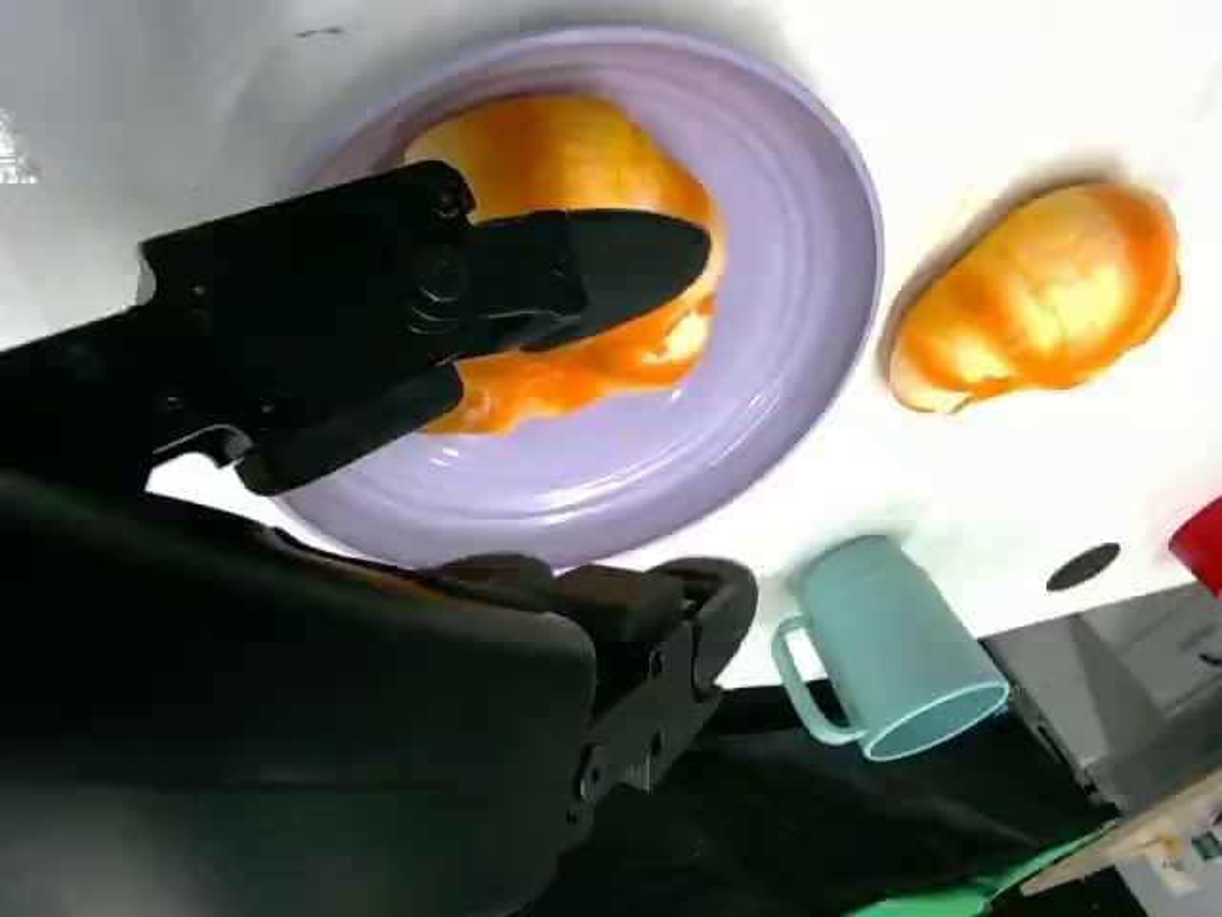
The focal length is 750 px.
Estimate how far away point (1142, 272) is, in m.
0.241
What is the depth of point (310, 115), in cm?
17.2
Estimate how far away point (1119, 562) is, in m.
0.547
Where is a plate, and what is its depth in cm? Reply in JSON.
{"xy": [596, 482], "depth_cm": 28.5}
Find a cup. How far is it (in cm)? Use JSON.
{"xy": [913, 682], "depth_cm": 34.6}
